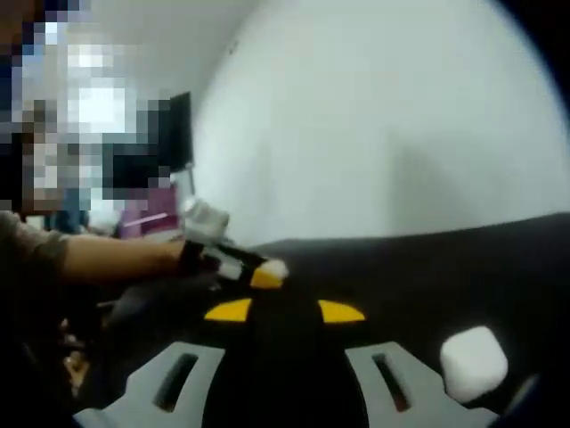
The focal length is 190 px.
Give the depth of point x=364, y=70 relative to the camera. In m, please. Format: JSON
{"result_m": 0.424}
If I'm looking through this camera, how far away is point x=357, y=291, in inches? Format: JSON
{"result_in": 9.0}
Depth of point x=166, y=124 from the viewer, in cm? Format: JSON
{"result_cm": 63.2}
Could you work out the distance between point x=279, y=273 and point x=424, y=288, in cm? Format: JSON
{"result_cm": 23.3}
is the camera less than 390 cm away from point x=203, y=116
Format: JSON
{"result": true}
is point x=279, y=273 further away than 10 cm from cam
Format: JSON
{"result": true}
